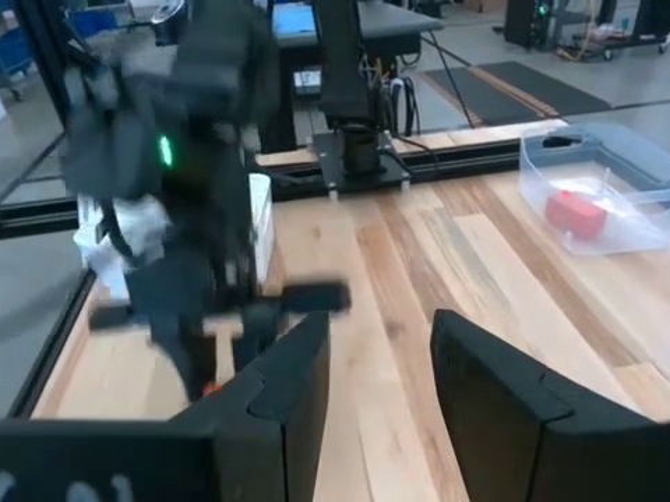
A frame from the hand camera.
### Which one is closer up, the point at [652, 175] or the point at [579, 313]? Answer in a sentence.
Checking the point at [652, 175] against the point at [579, 313], the one with less depth is the point at [579, 313].

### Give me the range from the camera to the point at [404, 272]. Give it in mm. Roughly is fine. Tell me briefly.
From the lens, the point at [404, 272] is about 510mm away.

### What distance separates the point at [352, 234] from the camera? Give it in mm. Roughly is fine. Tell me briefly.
The point at [352, 234] appears at a camera distance of 580mm.

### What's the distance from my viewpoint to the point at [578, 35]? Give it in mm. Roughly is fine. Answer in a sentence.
The distance between the lens and the point at [578, 35] is 4704mm.

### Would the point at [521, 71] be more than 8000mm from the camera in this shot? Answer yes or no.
no

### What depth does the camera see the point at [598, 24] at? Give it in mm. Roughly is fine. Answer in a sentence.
In this image, the depth of the point at [598, 24] is roughly 4739mm.

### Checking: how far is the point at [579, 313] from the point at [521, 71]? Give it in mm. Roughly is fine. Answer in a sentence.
The estimated distance from the point at [521, 71] to the point at [579, 313] is 4535mm.

